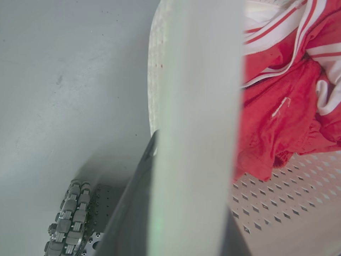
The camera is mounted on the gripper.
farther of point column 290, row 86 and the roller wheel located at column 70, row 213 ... the roller wheel located at column 70, row 213
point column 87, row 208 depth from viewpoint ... 31.6 cm
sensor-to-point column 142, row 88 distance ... 38.5 cm
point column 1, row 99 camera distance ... 32.7 cm
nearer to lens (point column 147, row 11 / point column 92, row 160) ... point column 147, row 11
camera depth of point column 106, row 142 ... 40.8 cm
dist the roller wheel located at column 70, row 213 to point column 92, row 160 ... 14.6 cm
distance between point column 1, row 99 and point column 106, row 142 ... 21.0 cm
